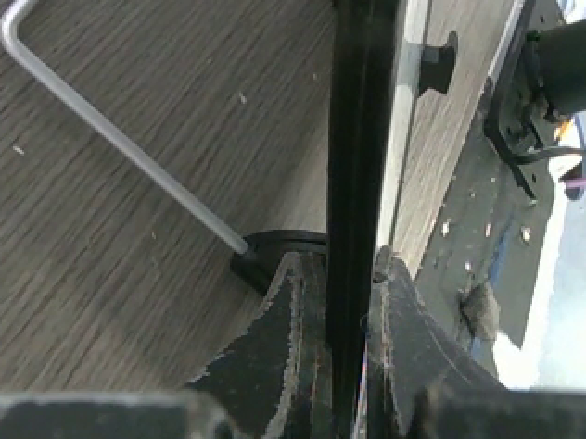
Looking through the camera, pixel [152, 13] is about 248 mm away.
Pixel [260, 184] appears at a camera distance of 276 mm.
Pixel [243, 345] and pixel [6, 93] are 138 mm apart.
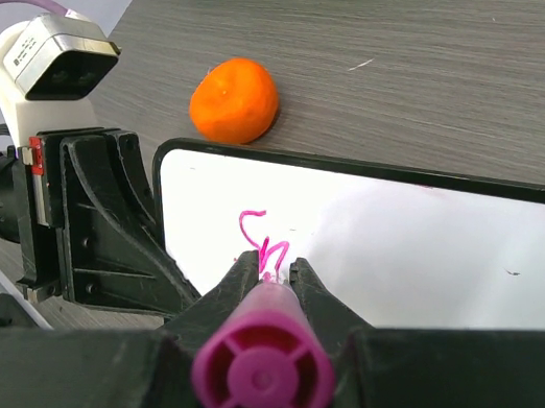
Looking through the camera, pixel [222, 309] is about 93 mm away.
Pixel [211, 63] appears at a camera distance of 481 mm.
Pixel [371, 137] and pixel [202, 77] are 230 mm apart.
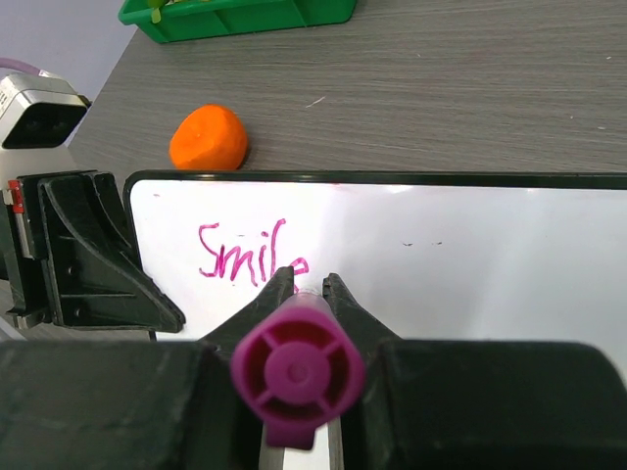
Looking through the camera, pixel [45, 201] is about 236 mm away.
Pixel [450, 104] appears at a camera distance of 338 mm.
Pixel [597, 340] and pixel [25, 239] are 304 mm apart.
